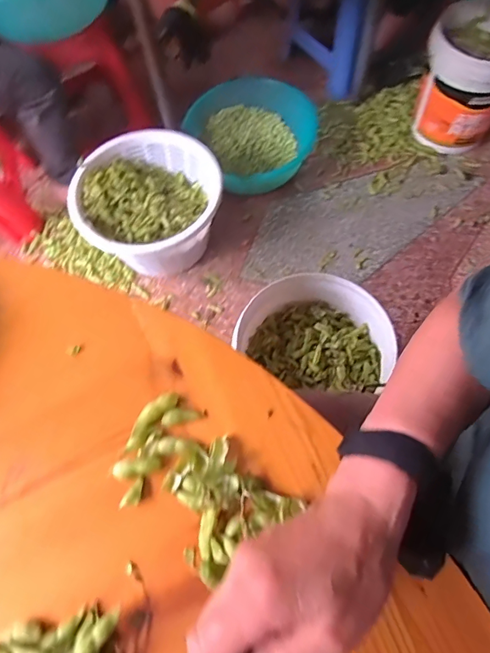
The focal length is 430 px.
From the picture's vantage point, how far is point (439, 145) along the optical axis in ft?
4.86

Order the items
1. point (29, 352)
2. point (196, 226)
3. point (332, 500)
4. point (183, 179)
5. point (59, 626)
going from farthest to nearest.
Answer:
point (183, 179)
point (196, 226)
point (29, 352)
point (59, 626)
point (332, 500)

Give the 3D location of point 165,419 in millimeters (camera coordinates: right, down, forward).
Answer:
(-66, 77, 356)

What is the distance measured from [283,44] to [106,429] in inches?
67.31

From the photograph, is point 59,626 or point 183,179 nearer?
point 59,626

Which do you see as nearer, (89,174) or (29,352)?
(29,352)

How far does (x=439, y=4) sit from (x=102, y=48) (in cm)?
103.7

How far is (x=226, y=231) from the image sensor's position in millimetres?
1339

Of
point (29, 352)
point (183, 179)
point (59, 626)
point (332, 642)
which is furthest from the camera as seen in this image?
point (183, 179)

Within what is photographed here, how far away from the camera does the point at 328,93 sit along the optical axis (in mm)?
1662

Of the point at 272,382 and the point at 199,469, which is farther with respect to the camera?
the point at 272,382

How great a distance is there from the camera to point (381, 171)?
143.2 centimetres

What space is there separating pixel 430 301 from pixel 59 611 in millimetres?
1198

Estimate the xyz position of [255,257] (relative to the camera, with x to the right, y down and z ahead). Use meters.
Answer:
(0.031, -0.213, 1.320)

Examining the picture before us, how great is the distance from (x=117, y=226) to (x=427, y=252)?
928 mm

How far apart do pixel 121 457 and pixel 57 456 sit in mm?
59

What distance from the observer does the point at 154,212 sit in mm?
1198

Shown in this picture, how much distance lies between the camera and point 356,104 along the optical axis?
1.54 metres

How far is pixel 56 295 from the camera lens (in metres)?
0.41

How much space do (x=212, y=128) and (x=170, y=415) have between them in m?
1.28

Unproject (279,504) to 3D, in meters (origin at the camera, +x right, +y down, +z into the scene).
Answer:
(0.026, 0.135, 0.324)

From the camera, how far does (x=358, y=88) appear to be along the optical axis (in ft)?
5.35

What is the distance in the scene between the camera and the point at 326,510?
25.3cm
